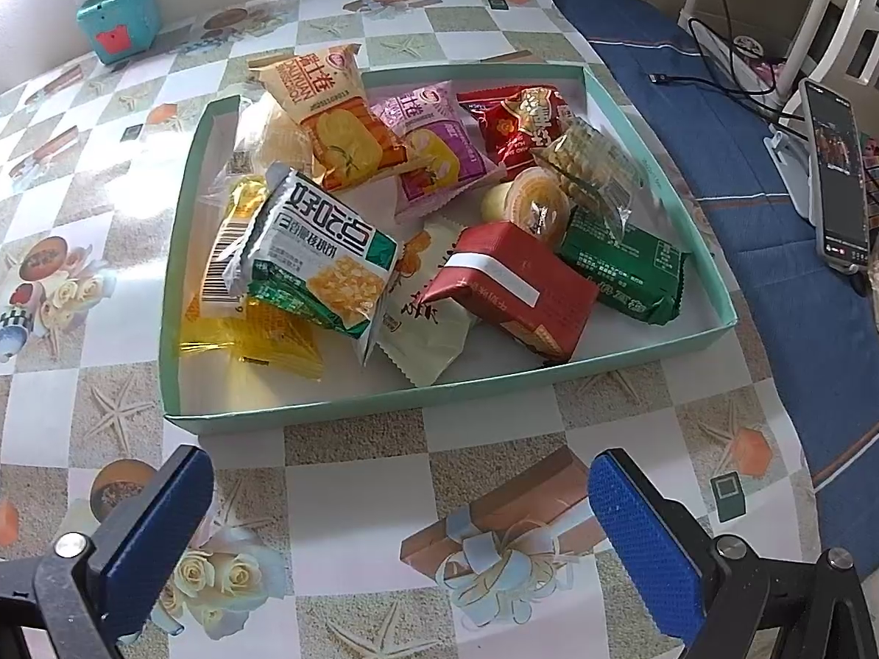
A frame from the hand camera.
If this photo were printed on thin paper and viewed from the back against a light, which side would the green pack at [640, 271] be on, left or right?
(a) right
(b) left
b

Suppose the green pack gets flicked horizontally so it crosses the whole picture before leaving. Does it go right or left?
(a) right
(b) left
b

